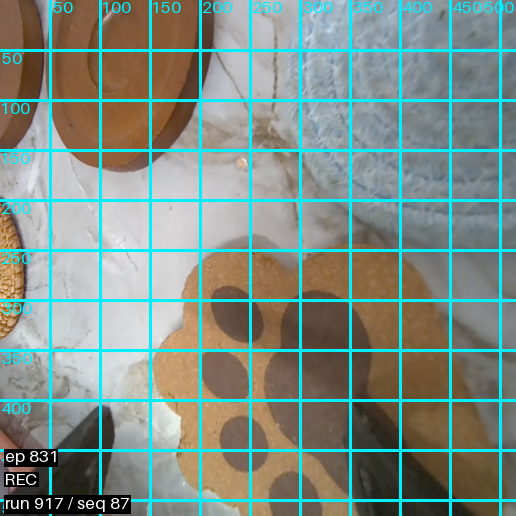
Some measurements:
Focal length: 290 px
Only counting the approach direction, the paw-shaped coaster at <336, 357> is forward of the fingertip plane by 12 mm.
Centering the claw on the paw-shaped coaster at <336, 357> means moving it 36 mm right and 15 mm up.
